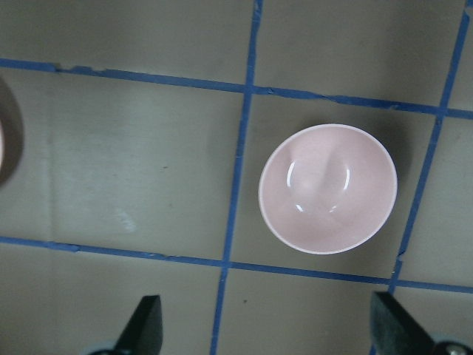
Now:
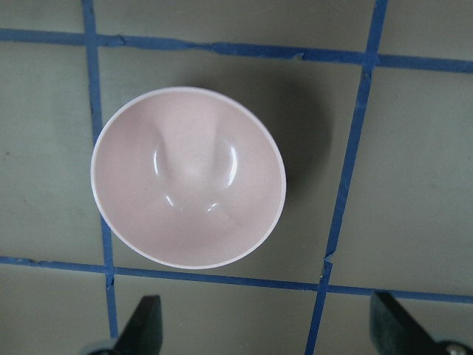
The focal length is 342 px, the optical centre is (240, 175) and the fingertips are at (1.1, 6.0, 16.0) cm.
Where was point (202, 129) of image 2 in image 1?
[320, 154]
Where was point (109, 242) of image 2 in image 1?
[230, 241]
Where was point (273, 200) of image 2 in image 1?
[378, 209]
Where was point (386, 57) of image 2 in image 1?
[453, 110]
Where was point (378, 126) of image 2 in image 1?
[444, 157]
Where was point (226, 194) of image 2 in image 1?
[332, 203]
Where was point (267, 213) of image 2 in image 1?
[370, 219]
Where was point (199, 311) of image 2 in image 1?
[291, 301]
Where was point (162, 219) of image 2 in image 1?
[287, 218]
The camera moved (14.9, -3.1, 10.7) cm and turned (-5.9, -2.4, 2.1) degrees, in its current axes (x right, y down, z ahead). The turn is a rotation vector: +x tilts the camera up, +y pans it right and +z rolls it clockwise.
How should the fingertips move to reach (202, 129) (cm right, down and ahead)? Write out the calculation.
Same point in image 1: (320, 154)
Lens distortion: small
With the camera's turn undone = (320, 154) rotated by (5.9, 2.4, -2.1) degrees = (335, 115)
Parallax in x = 335 - 202 = 133 px
Pixels from centre = 335 - 240 = 95 px
Depth = (focal length * move right - pixels from centre * move ahead) / parallax = (342 * 14.9 - 95 * 10.7) / 133 = (5095.8 - 1016.5) / 133 = 4079.3 / 133 = 30.7 cm
Right of the camera = (x - centre x) * depth / focal length = (202 - 240) * 30.7 / 342 = -3.4 cm
Down from the camera = (y - centre y) * depth / focal length = (129 - 175) * 30.7 / 342 = -4.1 cm
Offset = (right, down, depth) - fingertips = (-3.4, -4.1, 30.7) - (1.1, 6.0, 16.0) = (-4.5, -10.1, 14.7) cm
Between the fingers? no
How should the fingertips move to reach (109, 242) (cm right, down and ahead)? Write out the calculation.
Same point in image 1: (230, 241)
Lens distortion: small
With the camera's turn undone = (230, 241) rotated by (5.9, 2.4, -2.1) degrees = (246, 205)
Parallax in x = 246 - 109 = 137 px
Pixels from centre = 246 - 240 = 6 px
Depth = (focal length * move right - pixels from centre * move ahead) / parallax = (342 * 14.9 - 6 * 10.7) / 137 = (5095.8 - 64.2) / 137 = 5031.6 / 137 = 36.7 cm
Right of the camera = (x - centre x) * depth / focal length = (109 - 240) * 36.7 / 342 = -14.1 cm
Down from the camera = (y - centre y) * depth / focal length = (242 - 175) * 36.7 / 342 = 7.2 cm
Offset = (right, down, depth) - fingertips = (-14.1, 7.2, 36.7) - (1.1, 6.0, 16.0) = (-15.2, 1.2, 20.7) cm
Between the fingers? no
